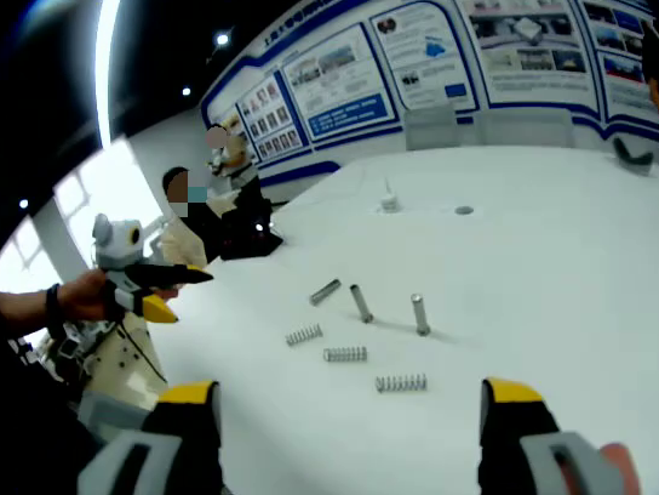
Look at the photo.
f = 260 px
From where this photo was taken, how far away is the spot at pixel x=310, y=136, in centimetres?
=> About 281 cm.
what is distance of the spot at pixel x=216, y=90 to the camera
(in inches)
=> About 130 in.
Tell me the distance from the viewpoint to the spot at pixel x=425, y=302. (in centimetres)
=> About 31 cm.
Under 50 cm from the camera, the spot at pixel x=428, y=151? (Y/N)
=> N.
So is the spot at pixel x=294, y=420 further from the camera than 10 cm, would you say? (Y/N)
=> Y.
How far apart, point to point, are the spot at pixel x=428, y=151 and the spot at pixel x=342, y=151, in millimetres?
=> About 1845 mm.
